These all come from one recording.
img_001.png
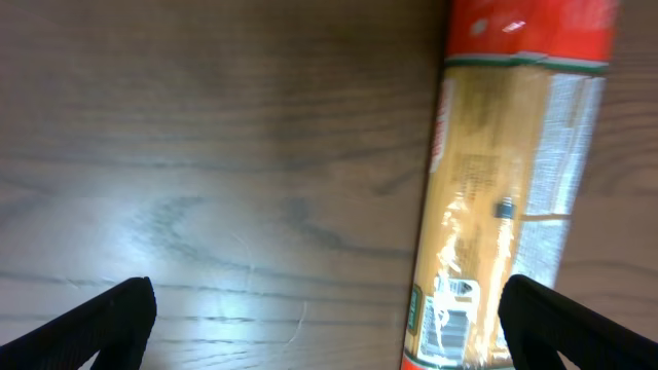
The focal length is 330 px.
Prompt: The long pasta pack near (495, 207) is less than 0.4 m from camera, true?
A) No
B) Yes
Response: B) Yes

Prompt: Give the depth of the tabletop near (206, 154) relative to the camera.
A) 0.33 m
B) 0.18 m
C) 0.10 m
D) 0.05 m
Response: B) 0.18 m

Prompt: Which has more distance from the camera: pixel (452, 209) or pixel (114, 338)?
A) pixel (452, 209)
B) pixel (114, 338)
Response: A) pixel (452, 209)

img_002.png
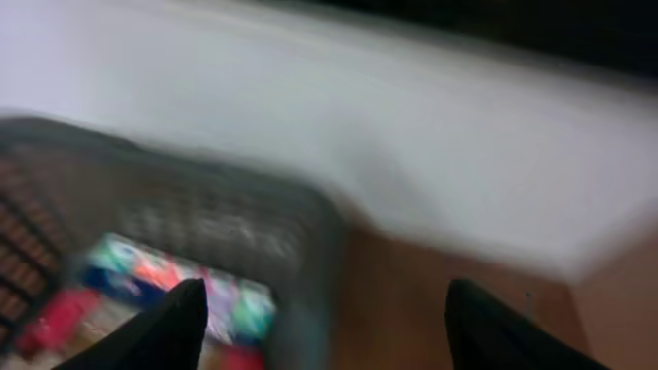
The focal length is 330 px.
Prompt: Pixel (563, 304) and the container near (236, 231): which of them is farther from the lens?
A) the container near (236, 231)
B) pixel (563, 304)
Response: B) pixel (563, 304)

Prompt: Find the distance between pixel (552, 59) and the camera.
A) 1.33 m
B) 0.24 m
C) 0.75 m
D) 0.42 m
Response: D) 0.42 m

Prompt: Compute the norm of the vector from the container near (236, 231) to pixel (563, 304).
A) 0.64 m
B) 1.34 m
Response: A) 0.64 m

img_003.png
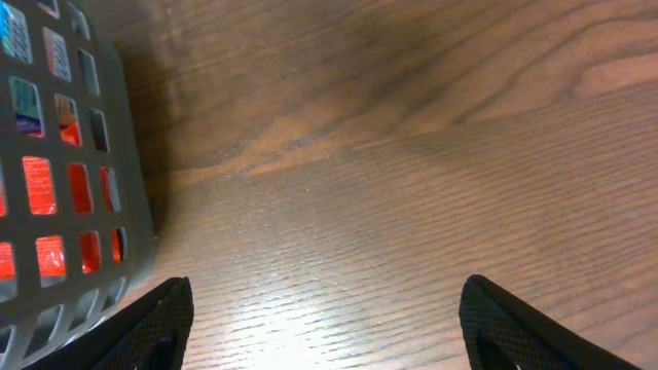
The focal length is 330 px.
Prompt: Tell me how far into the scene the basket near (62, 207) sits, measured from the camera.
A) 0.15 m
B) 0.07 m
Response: A) 0.15 m

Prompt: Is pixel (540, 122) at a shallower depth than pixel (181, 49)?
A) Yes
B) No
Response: A) Yes

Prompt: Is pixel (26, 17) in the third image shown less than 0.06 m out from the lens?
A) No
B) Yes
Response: A) No

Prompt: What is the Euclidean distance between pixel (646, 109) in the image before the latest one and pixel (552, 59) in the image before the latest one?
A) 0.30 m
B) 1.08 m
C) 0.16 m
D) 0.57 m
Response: C) 0.16 m

